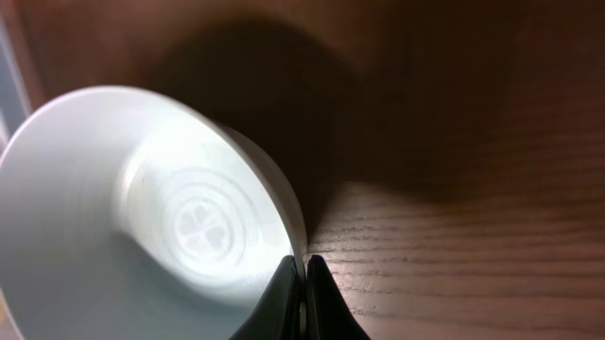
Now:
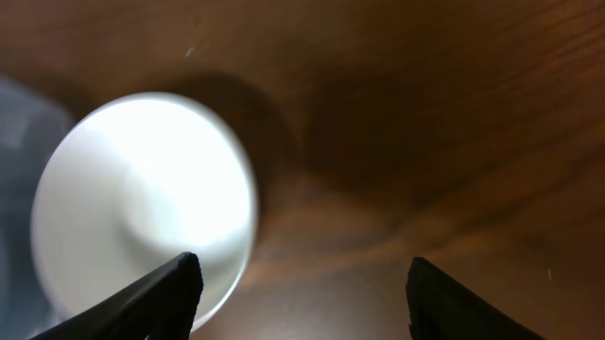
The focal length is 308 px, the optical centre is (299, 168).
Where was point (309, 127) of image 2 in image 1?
out of view
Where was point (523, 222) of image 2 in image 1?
out of view
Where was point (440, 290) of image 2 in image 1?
on the gripper
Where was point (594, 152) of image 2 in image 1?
out of view
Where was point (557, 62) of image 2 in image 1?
out of view
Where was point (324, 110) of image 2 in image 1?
out of view
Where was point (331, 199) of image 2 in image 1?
out of view
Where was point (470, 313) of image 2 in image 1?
on the gripper
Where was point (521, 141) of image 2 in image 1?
out of view
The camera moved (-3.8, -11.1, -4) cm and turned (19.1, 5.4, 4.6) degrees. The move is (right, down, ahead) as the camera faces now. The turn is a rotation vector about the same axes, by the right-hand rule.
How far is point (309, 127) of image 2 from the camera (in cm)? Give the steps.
Match in image 1: out of view, so can't triangulate
Depth ≈ 19.0 cm
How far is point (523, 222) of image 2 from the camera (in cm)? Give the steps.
Match in image 1: out of view, so can't triangulate
Depth ≈ 16.5 cm
